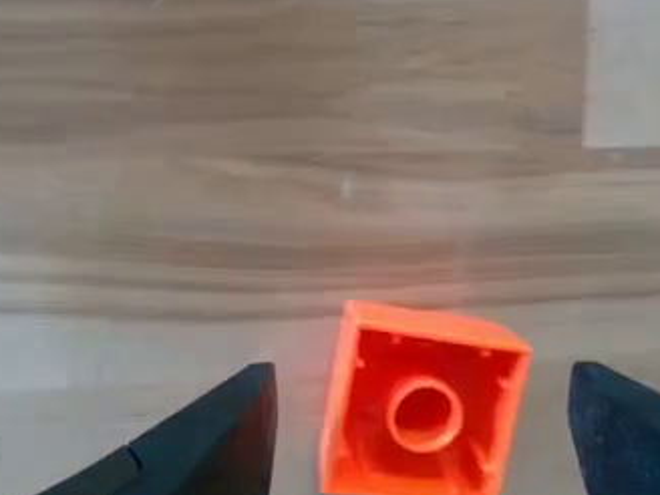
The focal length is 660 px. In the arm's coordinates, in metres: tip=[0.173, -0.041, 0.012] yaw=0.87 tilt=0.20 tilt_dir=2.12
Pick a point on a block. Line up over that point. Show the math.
Block: pixel (429, 365)
Going straight down, the gripper lands at: (424, 372)
Offset right in the picture: about 0.000 m
Offset up in the picture: about 0.001 m
Picture right, in the arm's axes = (cos(yaw), sin(yaw)) = (cos(0.87), sin(0.87)) = (0.645, 0.764)
Picture up, in the arm's axes = (-sin(yaw), cos(yaw)) = (-0.764, 0.645)
Move = offset right * picture right + offset up * picture up = 0.000 * (0.645, 0.764) + 0.001 * (-0.764, 0.645) = (-0.001, 0.001) m
Goal = tip + move = (0.173, -0.041) + (-0.001, 0.001) = (0.172, -0.040) m
Length of the move = sqrt((-0.001)^2 + 0.001^2) = 0.001 m
Lined up to begin with (within 0.02 m)? 0.001 < 0.02, so yes
